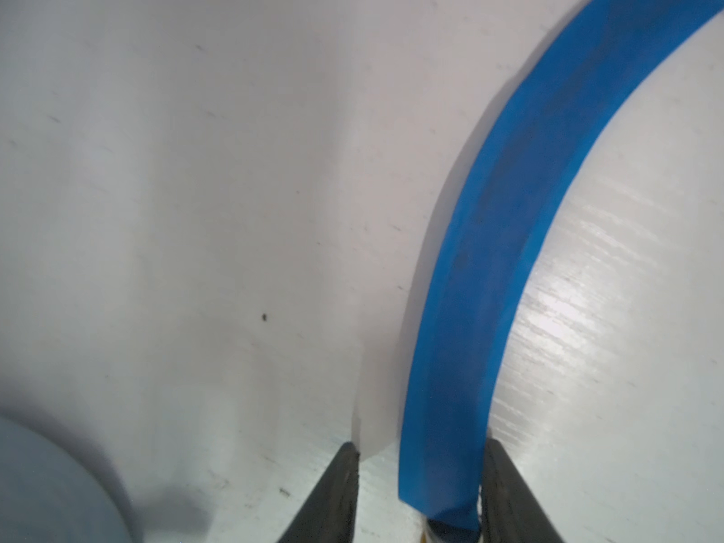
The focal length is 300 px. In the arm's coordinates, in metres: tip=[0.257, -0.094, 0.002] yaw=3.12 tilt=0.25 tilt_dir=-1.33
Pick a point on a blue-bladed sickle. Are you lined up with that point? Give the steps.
Blue-bladed sickle: at (509, 211)
Going straight down, the gripper lands at: (411, 457)
Offset right in the picture ≈ 0.022 m
Offset up in the picture ≈ 0.069 m
Picture right, in the arm's axes = (cos(yaw), sin(yaw)) = (cos(3.12), sin(3.12)) = (-1.000, 0.022)
Picture up, in the arm's axes = (-sin(yaw), cos(yaw)) = (-0.022, -1.000)
Move = offset right × picture right + offset up × picture up = 0.022 × (-1.000, 0.022) + 0.069 × (-0.022, -1.000) = (-0.024, -0.069) m
Goal = tip + move = (0.257, -0.094) + (-0.024, -0.069) = (0.233, -0.163) m
Length of the move = √((-0.024)² + (-0.069)²) = 0.073 m
Lined up (within 0.02 m)? 0.073 ≥ 0.02, so no
